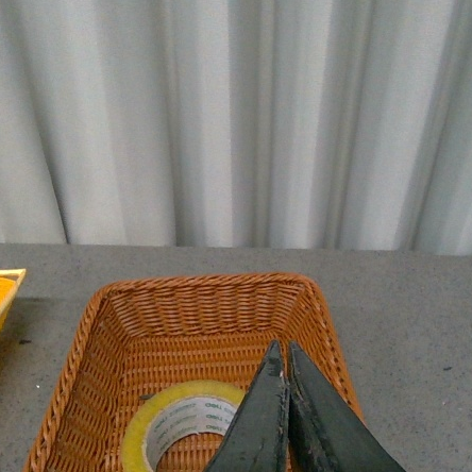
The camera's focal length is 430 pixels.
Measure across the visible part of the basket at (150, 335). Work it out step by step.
Actual span ≈ 26.6 cm
Edge pixels: (42, 424), (328, 313)
Span in pixels = sqrt((328 - 42)^2 + (424 - 313)^2) = 307 px
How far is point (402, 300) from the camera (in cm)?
54.7
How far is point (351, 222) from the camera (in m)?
0.668
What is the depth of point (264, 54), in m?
0.542
